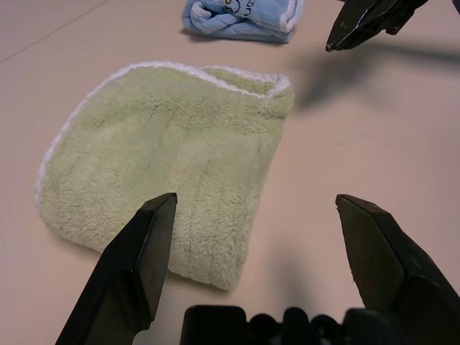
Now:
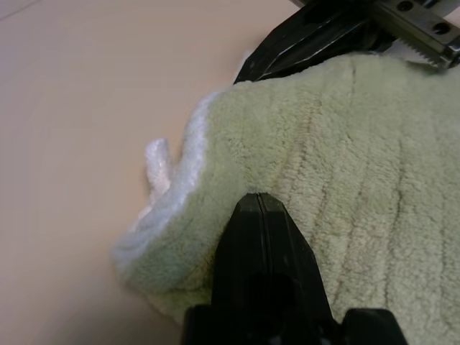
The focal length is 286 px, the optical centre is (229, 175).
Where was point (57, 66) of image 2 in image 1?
[33, 124]
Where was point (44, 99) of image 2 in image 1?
[25, 149]
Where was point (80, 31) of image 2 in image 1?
[50, 96]
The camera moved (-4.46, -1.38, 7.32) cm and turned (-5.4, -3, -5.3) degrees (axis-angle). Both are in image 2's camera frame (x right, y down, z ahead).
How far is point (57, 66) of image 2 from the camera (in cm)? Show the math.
Same point in image 1: (33, 124)
Lens distortion: small
Without the rotation = (33, 124) rotated by (5.4, 3, 5.3) degrees = (57, 81)
Parallax in y = 81 - 66 = 15 px
Pixels from centre = 81 - 175 = -94 px
Depth = (focal length · move down - pixels from centre · move ahead) / parallax = (286 · (-1.38) - (-94) · 7.32) / 15 = (-394.68 - (-688.08)) / 15 = 293.4 / 15 = 19.6 cm
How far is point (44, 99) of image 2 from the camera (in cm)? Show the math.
Same point in image 1: (25, 149)
Lens distortion: small
Without the rotation = (25, 149) rotated by (5.4, 3, 5.3) degrees = (48, 105)
Parallax in y = 105 - 99 = 6 px, too small to triangulate
Depth by eye ≈ 16.8 cm
